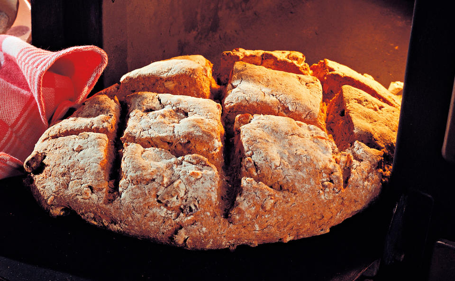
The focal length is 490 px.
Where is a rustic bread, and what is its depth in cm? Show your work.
Location: (212, 176)
Opposite edges: (27, 170), (388, 150)
Size in the image = sqrt((388 - 27)^2 + (170 - 150)^2) = 362 px
Actual size: about 27.0 cm
Depth = focal length * actual size / size in the image = 490 * 27.0 / 362 = 36.5 cm
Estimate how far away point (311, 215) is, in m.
0.359
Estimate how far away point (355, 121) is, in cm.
40.5
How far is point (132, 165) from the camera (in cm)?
34.6
